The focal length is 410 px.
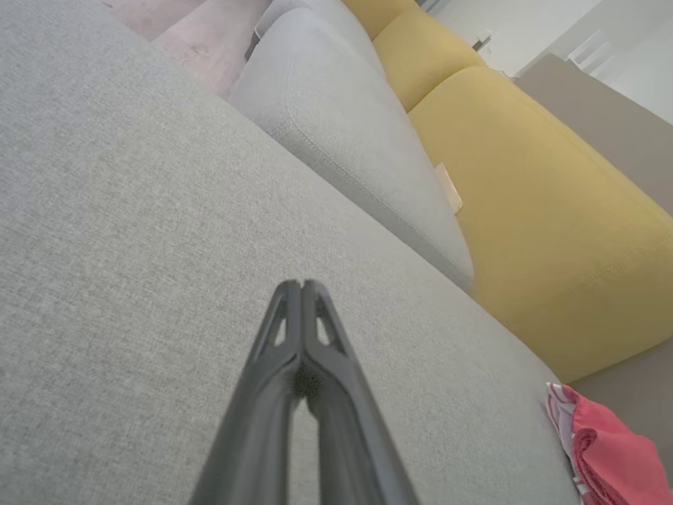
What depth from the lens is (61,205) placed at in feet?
0.585

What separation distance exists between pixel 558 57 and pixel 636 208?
47.95 inches

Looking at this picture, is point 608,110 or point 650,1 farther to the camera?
point 650,1

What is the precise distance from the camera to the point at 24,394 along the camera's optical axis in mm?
129

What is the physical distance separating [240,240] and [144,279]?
7.8 centimetres

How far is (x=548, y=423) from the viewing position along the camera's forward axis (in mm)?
483

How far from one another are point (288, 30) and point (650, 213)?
3.223 ft

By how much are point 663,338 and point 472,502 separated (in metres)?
0.814

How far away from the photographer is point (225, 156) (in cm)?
31.2

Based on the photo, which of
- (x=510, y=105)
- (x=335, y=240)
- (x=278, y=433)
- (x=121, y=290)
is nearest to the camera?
(x=278, y=433)

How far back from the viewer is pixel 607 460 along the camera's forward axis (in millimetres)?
437

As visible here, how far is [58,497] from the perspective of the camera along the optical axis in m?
0.122

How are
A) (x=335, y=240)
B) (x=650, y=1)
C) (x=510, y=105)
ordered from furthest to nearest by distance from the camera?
(x=650, y=1)
(x=510, y=105)
(x=335, y=240)

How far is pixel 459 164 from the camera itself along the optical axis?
1.241 metres

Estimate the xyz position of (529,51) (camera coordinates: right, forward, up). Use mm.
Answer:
(856, 1880, 895)

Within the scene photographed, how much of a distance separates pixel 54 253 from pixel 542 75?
198.6cm

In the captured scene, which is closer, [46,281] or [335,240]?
[46,281]

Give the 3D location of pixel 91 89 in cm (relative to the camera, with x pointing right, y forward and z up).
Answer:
(-15.6, 24.6, 10.5)

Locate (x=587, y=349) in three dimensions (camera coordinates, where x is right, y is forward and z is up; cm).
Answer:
(51.9, 87.9, -20.2)

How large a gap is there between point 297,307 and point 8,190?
0.520 feet

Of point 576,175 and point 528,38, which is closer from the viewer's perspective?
point 576,175

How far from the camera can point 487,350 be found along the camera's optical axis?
1.541 ft

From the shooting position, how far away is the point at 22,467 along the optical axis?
11.9 centimetres
